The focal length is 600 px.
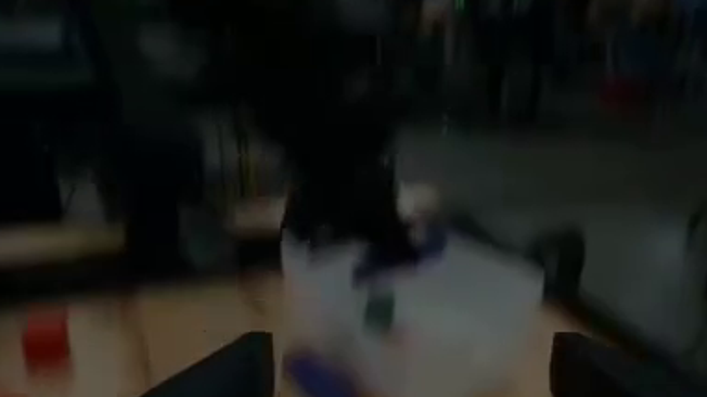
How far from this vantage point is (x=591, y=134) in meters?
4.761

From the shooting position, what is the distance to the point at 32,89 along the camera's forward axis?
32.21 inches

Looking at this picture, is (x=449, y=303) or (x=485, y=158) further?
(x=485, y=158)

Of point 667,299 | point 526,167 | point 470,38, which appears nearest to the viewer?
point 667,299

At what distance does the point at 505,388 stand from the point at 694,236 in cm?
294.5

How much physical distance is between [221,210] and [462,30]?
445.1cm

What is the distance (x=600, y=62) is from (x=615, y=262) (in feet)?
9.598

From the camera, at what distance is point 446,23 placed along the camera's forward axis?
4.917 meters

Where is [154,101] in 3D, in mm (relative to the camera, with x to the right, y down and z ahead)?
(-180, -87, 559)

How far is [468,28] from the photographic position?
15.912ft

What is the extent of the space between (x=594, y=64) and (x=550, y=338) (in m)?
5.033

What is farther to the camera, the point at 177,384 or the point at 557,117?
the point at 557,117

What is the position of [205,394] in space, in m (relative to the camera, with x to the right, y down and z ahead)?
(-0.019, 0.026, 0.077)

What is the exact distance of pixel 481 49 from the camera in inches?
190.04

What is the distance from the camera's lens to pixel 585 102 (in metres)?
5.153

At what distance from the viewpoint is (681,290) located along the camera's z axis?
2447 millimetres

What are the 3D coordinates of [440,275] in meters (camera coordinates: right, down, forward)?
(0.080, 0.071, 0.550)

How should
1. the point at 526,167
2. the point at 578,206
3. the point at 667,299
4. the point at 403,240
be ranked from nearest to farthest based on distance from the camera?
the point at 403,240 → the point at 667,299 → the point at 578,206 → the point at 526,167

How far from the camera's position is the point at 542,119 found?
198.98 inches

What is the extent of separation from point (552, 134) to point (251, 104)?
4.595 meters

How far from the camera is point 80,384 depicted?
0.451m

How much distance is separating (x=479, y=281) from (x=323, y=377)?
161mm

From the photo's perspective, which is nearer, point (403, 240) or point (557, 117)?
point (403, 240)
